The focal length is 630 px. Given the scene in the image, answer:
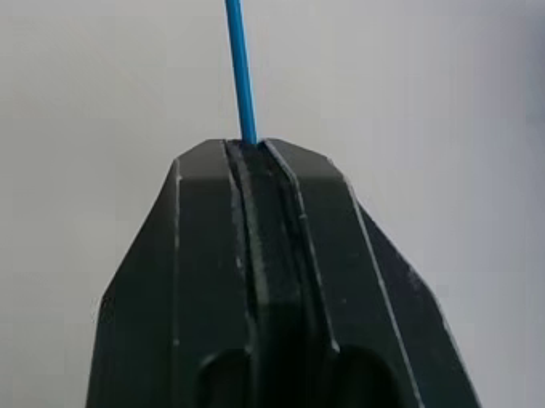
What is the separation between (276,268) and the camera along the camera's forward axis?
6.4cm

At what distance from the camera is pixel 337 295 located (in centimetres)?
6.1

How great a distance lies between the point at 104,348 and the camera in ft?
0.192

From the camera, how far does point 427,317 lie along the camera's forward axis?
6.3cm

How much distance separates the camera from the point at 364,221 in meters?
0.070

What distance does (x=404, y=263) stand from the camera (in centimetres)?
6.7
